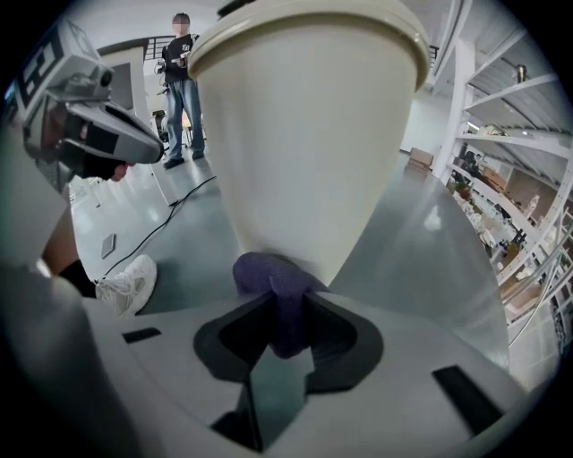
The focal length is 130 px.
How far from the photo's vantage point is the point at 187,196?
619mm

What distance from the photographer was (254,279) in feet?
0.378

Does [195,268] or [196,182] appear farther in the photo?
[196,182]

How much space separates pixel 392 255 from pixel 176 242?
0.727 meters

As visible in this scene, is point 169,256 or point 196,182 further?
point 196,182

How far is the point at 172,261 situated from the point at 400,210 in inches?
39.46

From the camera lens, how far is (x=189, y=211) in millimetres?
518

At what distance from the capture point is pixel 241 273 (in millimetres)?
123

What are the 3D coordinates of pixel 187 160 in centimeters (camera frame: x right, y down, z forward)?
(-121.2, -77.5, 131.8)

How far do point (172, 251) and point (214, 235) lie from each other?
0.152 meters

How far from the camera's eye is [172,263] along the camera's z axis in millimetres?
322

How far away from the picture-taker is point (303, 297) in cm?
9.6

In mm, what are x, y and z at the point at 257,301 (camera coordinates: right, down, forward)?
(-22, 55, 87)

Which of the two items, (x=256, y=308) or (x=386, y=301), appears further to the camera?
(x=386, y=301)

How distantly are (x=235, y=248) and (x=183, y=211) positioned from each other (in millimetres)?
365

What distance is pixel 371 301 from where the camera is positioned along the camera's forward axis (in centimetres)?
27.1

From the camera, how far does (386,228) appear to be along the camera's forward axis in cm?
48.0
